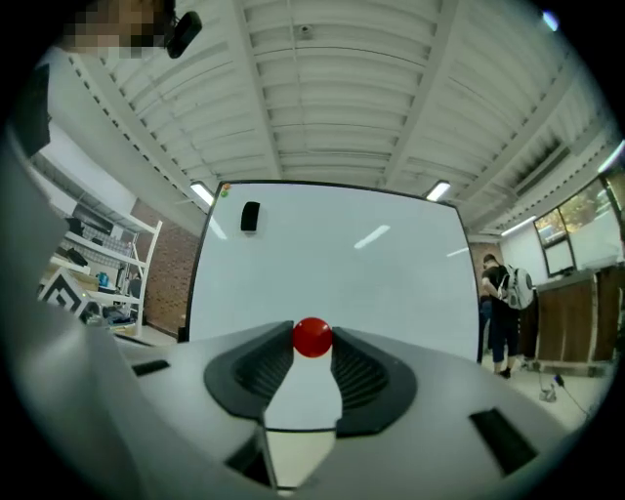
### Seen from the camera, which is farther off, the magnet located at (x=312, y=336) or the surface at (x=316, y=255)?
The surface at (x=316, y=255).

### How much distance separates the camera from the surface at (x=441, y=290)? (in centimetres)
45.1 cm.

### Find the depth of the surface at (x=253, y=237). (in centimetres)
47.2 cm.

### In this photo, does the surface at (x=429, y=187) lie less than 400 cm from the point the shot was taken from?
Yes.

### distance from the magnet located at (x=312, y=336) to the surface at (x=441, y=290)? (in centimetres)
61.9 cm.

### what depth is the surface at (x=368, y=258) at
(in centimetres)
47.4 cm.

